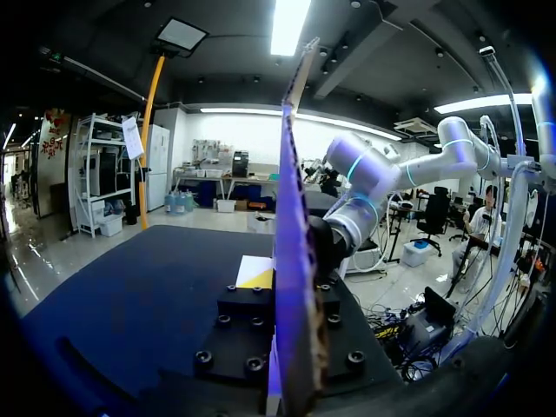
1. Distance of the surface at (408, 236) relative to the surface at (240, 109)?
Close to 5.09 metres.
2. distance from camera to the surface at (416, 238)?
The depth is 2.98 metres.
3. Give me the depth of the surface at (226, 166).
It's 4.56 metres away.
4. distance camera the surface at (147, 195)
Roughly 3.19 metres.
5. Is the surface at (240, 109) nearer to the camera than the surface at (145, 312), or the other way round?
The surface at (145, 312), I think.
